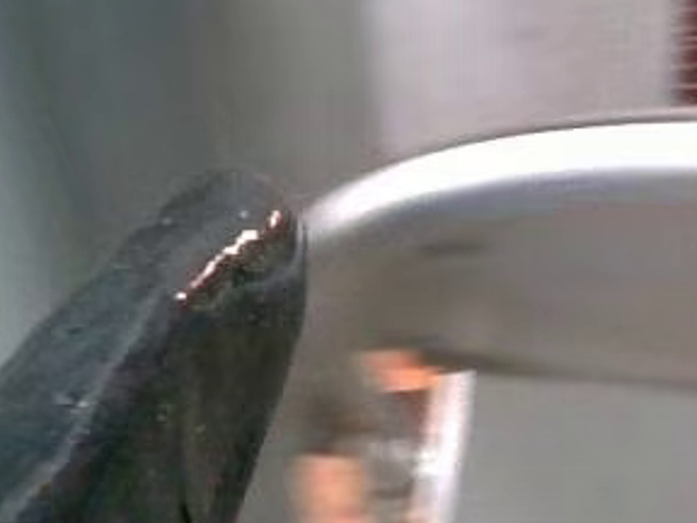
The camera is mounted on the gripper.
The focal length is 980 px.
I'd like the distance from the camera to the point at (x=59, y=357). 71 mm
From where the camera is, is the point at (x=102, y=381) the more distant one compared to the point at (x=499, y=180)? No
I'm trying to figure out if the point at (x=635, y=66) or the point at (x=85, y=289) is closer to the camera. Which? The point at (x=85, y=289)
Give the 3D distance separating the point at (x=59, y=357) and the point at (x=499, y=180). 183 mm
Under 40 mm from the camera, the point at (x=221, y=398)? No
